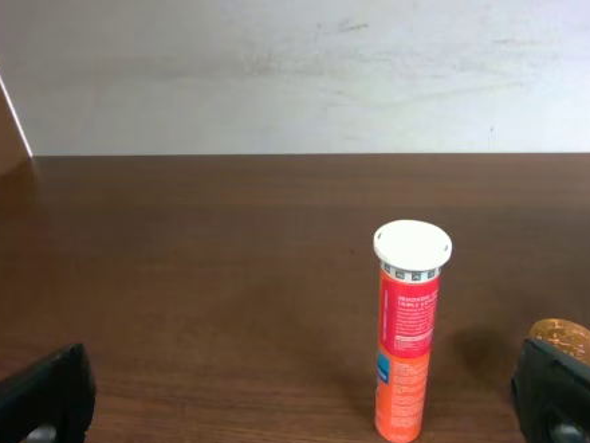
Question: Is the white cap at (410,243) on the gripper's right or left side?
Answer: right

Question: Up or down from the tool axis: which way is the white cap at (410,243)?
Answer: down

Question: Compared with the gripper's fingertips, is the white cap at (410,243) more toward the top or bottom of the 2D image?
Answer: top

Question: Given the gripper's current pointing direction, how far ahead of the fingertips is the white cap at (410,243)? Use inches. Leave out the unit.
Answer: 3.6

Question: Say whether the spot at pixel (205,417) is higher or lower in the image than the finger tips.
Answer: lower

